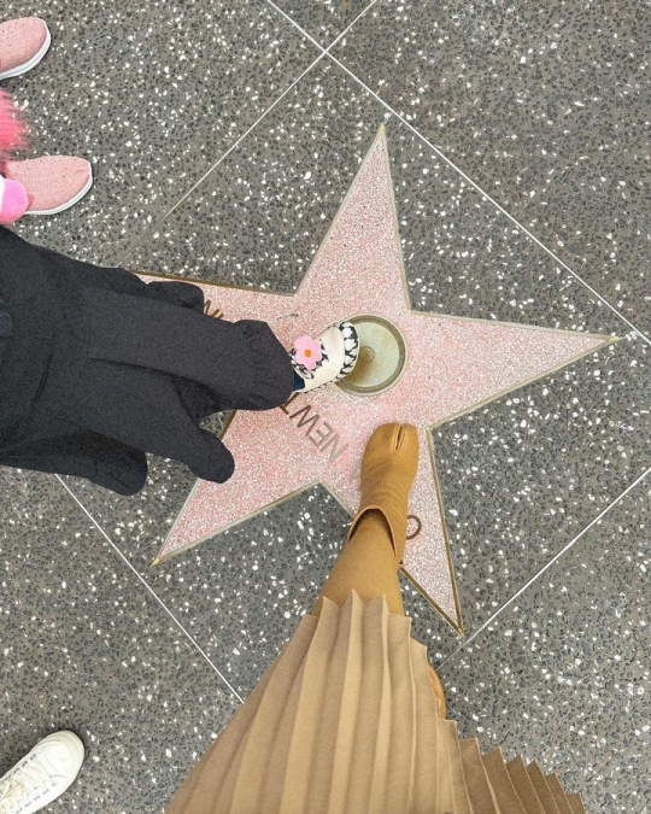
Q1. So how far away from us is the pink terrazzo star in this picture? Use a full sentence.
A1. In this image, the depth of the pink terrazzo star is roughly 1.80 m.

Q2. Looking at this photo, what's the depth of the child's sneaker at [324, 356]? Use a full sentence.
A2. From the viewpoint of this photo, the child's sneaker at [324, 356] is 1.73 m away.

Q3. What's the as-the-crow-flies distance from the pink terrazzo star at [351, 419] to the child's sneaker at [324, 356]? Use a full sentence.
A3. In the real scene, the pink terrazzo star at [351, 419] and the child's sneaker at [324, 356] are separated by 0.13 m, point to point.

